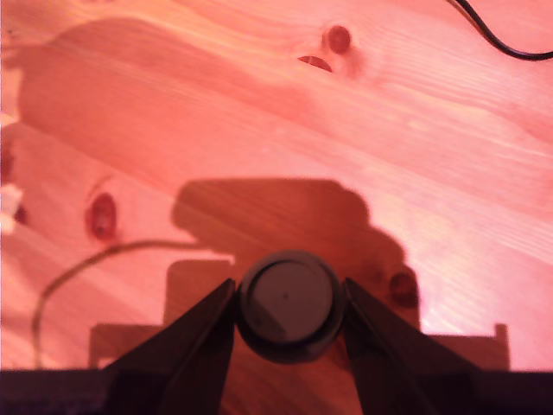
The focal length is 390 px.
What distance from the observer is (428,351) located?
85 mm

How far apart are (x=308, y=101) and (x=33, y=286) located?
0.554 ft

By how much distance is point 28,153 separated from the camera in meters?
0.217

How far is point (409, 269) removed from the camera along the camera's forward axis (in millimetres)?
179

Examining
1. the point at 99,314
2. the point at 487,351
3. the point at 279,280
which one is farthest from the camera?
the point at 99,314

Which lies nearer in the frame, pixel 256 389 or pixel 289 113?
pixel 256 389

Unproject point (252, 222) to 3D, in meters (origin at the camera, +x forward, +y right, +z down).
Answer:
(0.193, -0.014, 0.007)

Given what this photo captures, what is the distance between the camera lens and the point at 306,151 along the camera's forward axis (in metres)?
0.197

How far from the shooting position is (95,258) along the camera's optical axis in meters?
0.200

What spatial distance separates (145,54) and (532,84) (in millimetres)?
201

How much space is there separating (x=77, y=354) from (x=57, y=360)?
0.011 metres

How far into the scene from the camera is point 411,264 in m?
0.179

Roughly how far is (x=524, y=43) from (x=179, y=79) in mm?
177

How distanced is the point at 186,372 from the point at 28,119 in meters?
0.203

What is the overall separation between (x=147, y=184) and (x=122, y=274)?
47mm

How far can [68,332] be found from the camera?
0.193 metres

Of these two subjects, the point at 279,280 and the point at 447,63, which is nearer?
the point at 279,280

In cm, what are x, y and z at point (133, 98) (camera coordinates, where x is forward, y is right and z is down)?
(21.6, -8.1, -6.0)

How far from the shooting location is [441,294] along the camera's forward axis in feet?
0.573

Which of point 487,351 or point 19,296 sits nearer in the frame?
point 487,351

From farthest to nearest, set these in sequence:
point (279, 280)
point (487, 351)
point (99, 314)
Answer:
point (99, 314), point (487, 351), point (279, 280)

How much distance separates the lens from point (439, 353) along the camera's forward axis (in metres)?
0.084

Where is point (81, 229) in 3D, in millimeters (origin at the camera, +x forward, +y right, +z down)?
(204, -103, 11)
